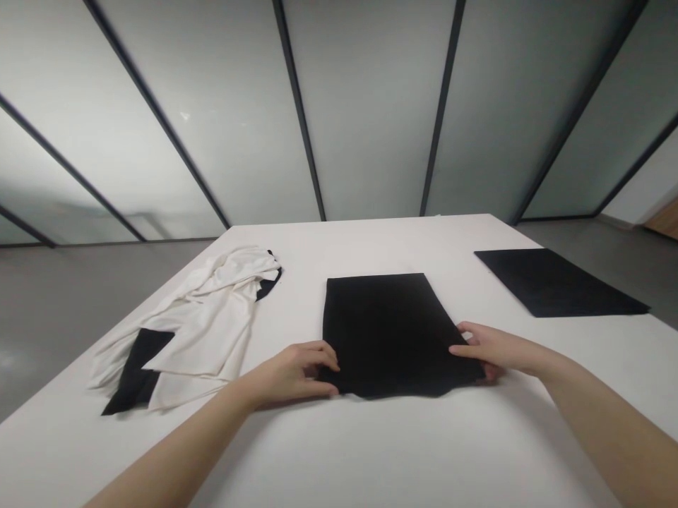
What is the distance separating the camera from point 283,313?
54.6cm

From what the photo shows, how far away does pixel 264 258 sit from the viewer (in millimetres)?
740

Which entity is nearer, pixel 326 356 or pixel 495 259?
pixel 326 356

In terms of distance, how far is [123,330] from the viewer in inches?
21.04

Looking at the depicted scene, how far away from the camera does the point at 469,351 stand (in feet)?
1.190

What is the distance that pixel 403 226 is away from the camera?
927 millimetres

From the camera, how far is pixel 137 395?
15.40 inches

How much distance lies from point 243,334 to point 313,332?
0.156 meters

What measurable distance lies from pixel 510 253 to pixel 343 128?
1.625 metres

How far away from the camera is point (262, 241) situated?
90.5 cm

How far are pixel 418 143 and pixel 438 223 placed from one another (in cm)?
123.1

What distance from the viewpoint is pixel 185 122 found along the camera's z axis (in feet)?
5.805

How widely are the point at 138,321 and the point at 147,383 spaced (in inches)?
8.31

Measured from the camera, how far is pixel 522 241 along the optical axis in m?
0.763

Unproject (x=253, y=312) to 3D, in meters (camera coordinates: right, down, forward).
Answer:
(-0.208, 0.191, 0.555)

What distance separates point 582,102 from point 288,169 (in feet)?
7.467

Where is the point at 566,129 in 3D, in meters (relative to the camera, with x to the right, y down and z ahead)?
(1.802, -1.312, 1.610)

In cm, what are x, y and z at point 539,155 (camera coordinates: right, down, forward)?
(174.3, -114.1, 178.8)

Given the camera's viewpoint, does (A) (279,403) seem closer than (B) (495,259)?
Yes

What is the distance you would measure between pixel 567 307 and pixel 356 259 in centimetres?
54.2
